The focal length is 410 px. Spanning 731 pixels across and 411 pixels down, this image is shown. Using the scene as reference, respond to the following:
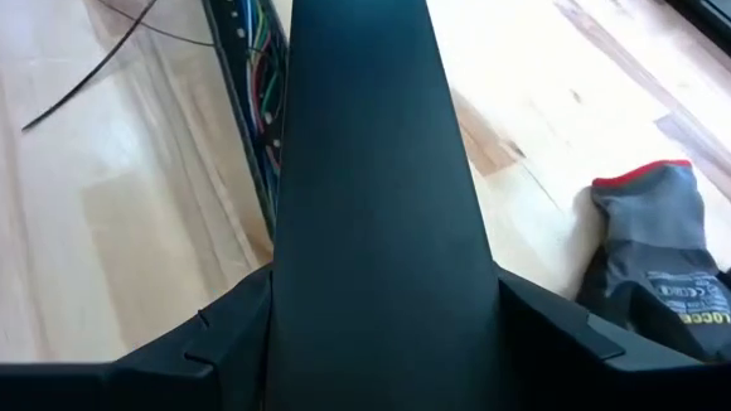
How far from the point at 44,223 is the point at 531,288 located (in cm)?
30.2

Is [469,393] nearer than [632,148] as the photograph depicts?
Yes

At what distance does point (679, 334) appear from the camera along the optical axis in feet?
0.790

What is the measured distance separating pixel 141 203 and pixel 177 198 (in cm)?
2.3

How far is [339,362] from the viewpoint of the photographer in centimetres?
7.6

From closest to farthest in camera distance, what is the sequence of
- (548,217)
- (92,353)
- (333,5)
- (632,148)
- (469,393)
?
1. (469,393)
2. (333,5)
3. (92,353)
4. (548,217)
5. (632,148)

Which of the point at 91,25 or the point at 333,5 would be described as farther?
the point at 91,25

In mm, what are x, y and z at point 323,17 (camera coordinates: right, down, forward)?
(-13, -60, 131)

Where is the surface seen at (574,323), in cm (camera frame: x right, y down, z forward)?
(3.6, 2.0, 7.1)

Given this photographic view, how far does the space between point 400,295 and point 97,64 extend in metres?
0.360

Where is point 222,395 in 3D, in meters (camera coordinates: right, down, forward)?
(-0.021, 0.028, 0.060)

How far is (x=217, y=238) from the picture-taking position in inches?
10.82

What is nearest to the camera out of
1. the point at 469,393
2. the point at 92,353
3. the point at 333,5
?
the point at 469,393

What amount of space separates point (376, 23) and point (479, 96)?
0.261 metres

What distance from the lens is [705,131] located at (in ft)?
1.271

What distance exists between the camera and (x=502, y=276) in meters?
0.094

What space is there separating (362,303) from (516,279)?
36mm

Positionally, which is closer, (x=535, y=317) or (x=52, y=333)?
(x=535, y=317)

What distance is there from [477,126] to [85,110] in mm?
312

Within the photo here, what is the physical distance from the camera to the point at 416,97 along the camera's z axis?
0.114 metres

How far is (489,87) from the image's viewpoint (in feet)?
1.232

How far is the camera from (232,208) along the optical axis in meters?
0.286

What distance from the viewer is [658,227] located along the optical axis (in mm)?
286
